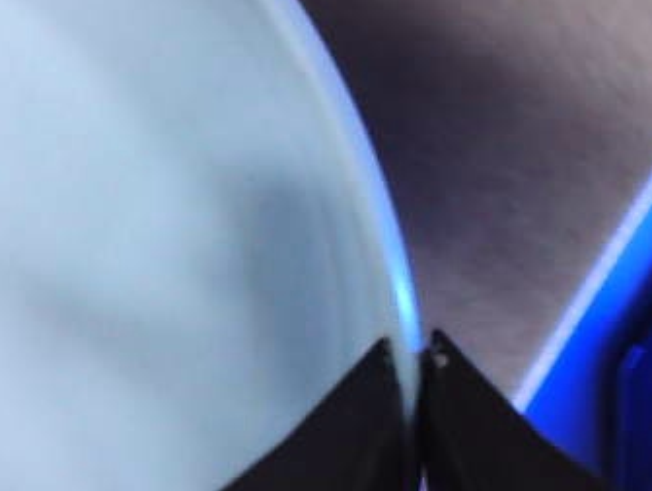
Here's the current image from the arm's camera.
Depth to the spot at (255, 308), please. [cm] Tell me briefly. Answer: The distance from the camera to the spot at (255, 308) is 16.2 centimetres.
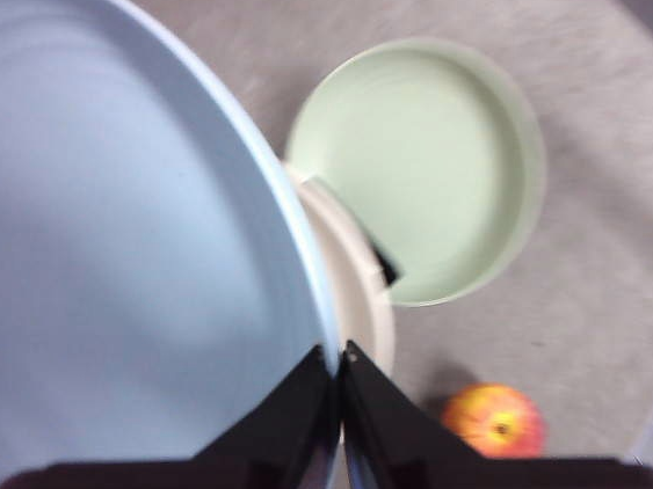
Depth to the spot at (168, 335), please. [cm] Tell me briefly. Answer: The distance from the camera to the spot at (168, 335) is 16.5 centimetres.
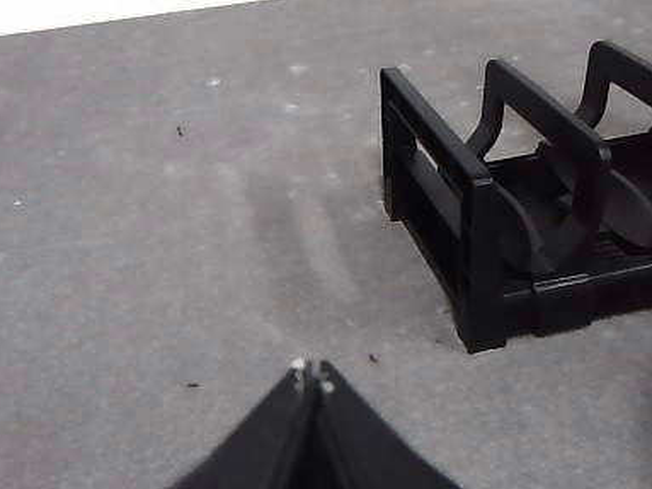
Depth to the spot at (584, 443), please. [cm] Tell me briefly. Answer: The distance from the camera to the spot at (584, 443) is 27.2 centimetres.
